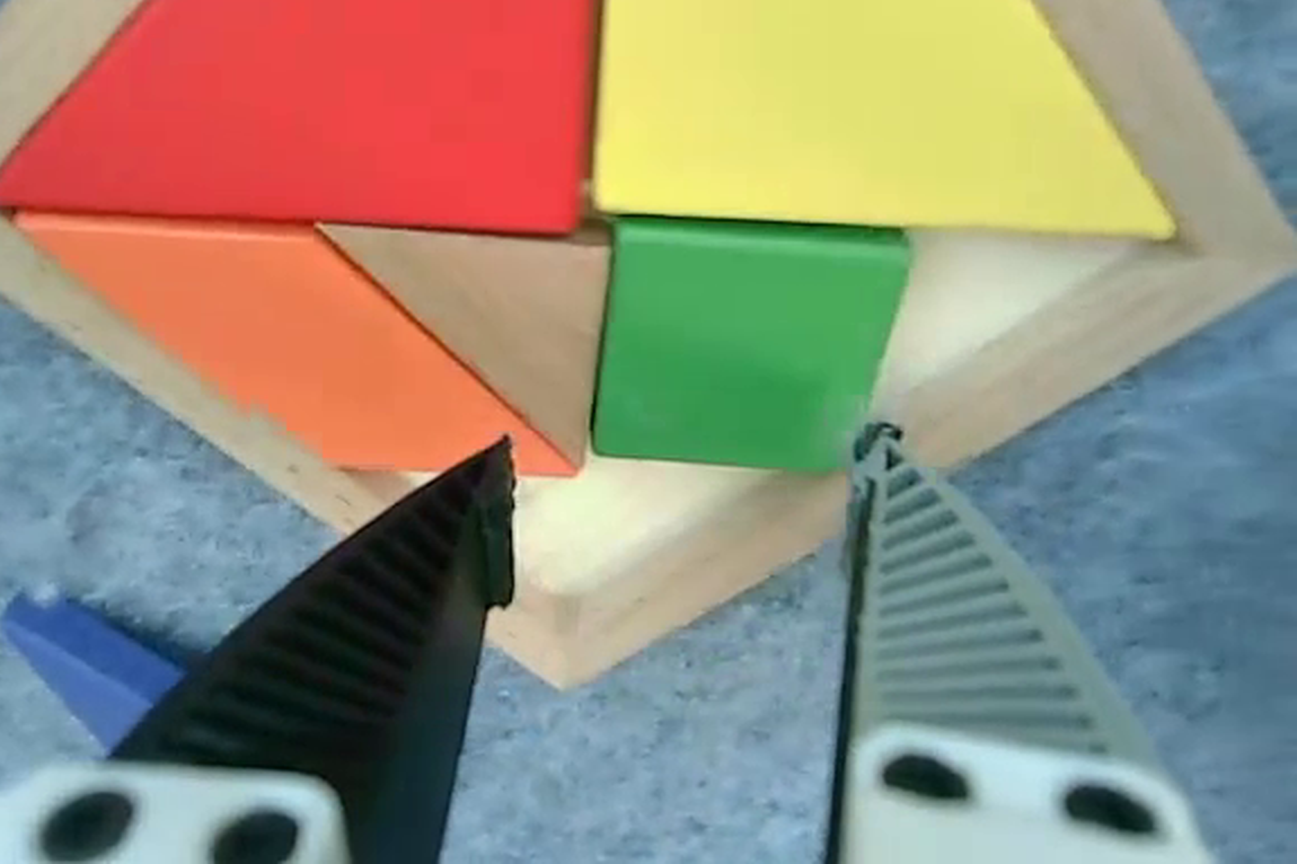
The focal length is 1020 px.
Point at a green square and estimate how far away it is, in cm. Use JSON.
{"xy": [745, 334], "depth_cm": 12.5}
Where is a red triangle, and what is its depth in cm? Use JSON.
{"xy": [373, 30], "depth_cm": 10.6}
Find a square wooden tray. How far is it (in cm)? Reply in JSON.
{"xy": [632, 594], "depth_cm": 15.7}
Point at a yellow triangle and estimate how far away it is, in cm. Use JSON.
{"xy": [824, 7], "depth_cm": 10.6}
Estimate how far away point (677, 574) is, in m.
0.15
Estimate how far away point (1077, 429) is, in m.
0.15
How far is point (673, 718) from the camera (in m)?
0.18
